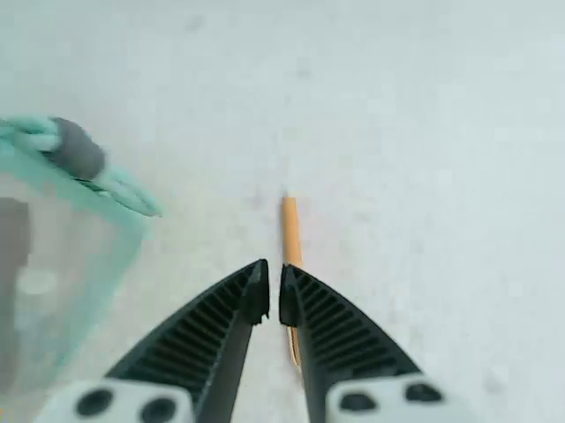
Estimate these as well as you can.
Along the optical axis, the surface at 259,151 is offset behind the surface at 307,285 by 8.6 in.
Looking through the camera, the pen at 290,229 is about 12.4 in away.
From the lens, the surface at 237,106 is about 13.7 in away.
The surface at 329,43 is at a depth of 14.6 in.
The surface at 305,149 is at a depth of 13.5 in.
